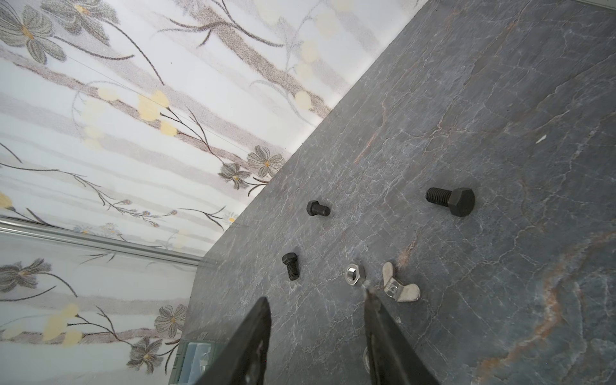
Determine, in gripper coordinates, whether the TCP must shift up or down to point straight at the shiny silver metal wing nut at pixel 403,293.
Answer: In the gripper's own frame, the vertical direction toward the shiny silver metal wing nut at pixel 403,293 is down.
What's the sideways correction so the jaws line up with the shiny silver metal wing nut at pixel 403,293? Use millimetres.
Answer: The sideways correction needed to align the end effector with the shiny silver metal wing nut at pixel 403,293 is 88 millimetres right.
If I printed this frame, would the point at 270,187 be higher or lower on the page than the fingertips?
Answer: In the frame, the point at 270,187 appears higher than the fingertips.
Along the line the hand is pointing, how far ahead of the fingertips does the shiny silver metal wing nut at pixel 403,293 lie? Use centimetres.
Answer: The approach-axis offset between the TCP and the shiny silver metal wing nut at pixel 403,293 is 8.5 centimetres.
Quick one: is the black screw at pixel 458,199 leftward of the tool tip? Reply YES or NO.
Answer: NO.
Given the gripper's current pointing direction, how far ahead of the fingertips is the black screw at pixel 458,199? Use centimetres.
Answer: The black screw at pixel 458,199 lies ahead of the gripper tips, along the gripper axis, by 10.8 centimetres.
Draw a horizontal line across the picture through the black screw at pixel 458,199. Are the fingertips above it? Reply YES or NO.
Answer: NO.
